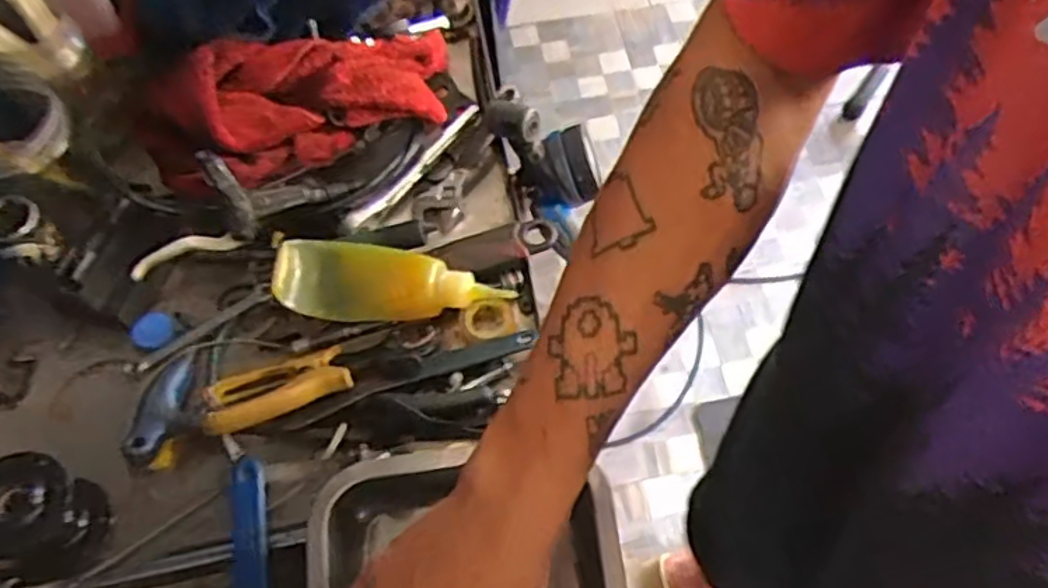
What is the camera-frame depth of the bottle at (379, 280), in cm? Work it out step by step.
Edge pixels: (272, 271), (518, 296)
Actual size across the view ≈ 18.6 cm
Size in pixels = √((518 − 272)² + (296 − 271)²) = 247 px
Focal length ≈ 780 px
Distance from the camera = focal length × actual size ÷ size in pixels = 780 × 18.6 ÷ 247 = 58.7 cm
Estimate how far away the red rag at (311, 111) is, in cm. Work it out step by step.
Edge pixels: (139, 134), (443, 99)
Actual size across the view ≈ 24.8 cm
Size in pixels = √((443 − 139)² + (134 − 99)²) = 306 px
Distance from the camera = focal length × actual size ÷ size in pixels = 780 × 24.8 ÷ 306 = 63.2 cm
